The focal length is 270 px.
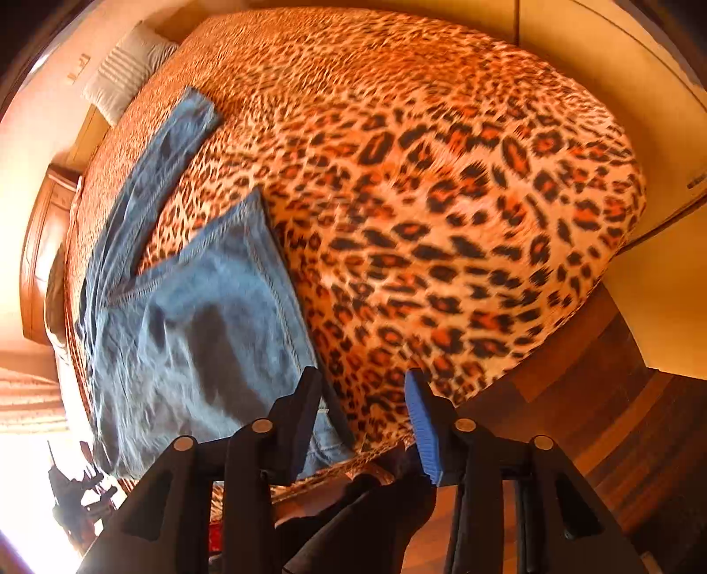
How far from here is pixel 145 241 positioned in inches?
10.62

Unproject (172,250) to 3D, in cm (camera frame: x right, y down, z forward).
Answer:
(-20.3, -5.6, 24.0)

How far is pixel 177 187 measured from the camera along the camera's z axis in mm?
255

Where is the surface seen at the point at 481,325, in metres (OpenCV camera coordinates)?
(0.063, 0.012, 0.132)

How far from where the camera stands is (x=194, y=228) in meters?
0.23

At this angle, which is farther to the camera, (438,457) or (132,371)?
(132,371)

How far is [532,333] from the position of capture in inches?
4.91

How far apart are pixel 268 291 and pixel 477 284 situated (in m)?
0.13

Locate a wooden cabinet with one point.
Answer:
(44, 247)

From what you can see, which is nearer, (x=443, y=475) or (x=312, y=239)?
(x=443, y=475)

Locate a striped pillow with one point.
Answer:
(119, 75)

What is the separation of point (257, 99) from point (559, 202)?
301mm

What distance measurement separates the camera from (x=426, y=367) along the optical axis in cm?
14.3

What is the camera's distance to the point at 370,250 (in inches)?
6.12

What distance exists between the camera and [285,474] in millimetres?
63

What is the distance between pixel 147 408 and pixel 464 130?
0.39 m

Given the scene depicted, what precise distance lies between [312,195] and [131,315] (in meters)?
0.27

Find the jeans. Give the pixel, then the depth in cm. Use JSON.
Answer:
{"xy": [199, 327], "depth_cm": 19.7}

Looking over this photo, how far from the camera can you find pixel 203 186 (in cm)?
23.2

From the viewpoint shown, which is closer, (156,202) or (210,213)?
(210,213)
